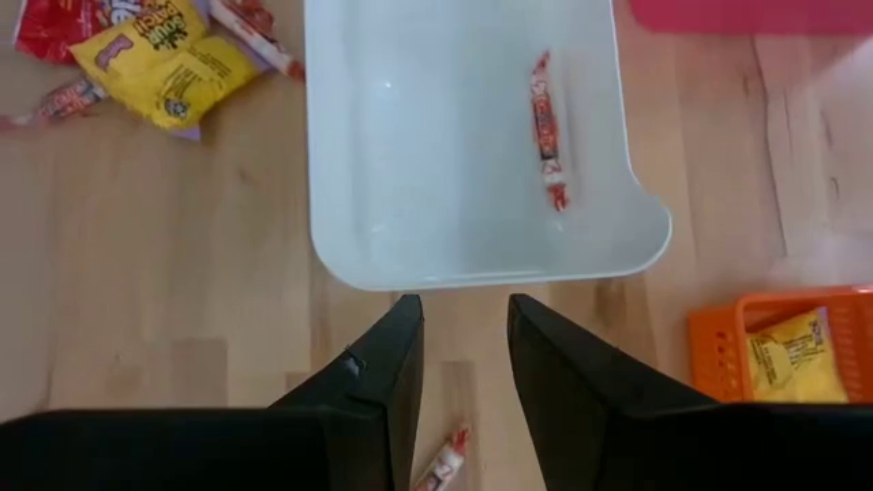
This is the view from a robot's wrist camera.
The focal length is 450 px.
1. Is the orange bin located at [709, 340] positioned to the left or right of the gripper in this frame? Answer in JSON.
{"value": "right"}
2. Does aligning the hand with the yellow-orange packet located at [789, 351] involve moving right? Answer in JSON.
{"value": true}
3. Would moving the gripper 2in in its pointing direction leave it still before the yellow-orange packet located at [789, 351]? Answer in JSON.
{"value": true}
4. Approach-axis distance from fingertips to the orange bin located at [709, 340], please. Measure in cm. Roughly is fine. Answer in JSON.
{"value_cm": 10}
